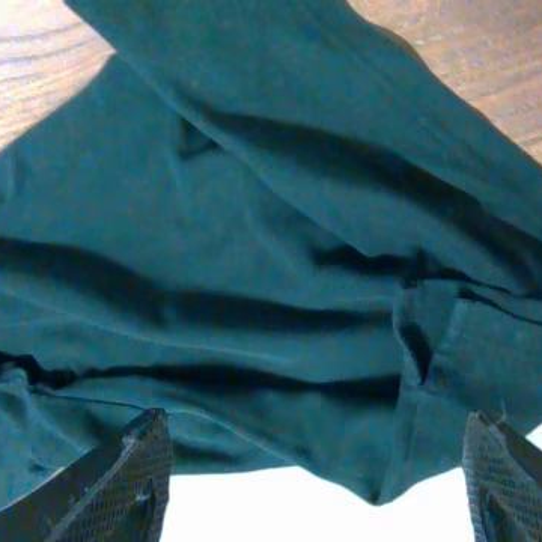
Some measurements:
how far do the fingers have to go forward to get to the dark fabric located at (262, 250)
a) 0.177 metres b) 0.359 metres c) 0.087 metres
a)
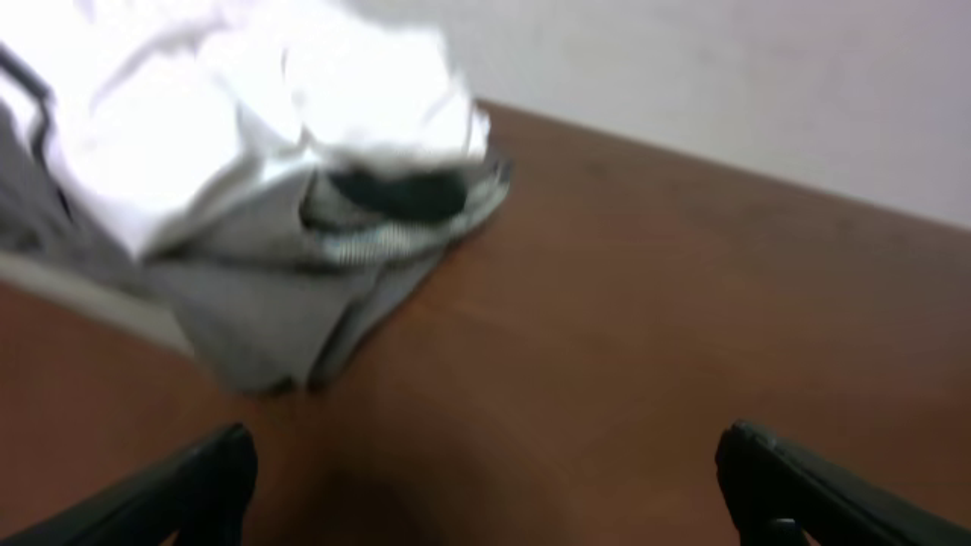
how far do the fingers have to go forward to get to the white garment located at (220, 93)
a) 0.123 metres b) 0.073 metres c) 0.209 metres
a)
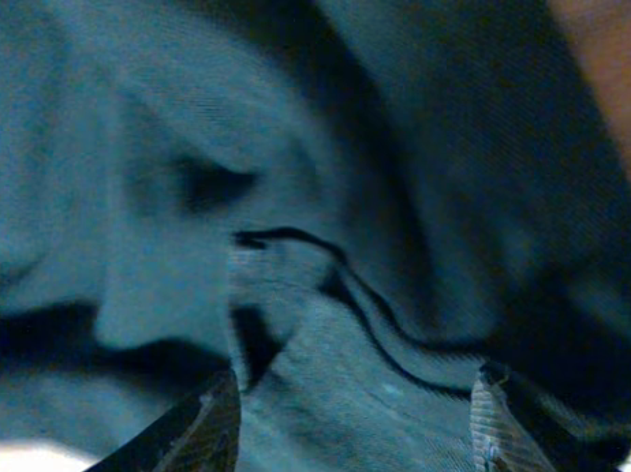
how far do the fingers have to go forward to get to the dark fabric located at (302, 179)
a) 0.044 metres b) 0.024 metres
a)
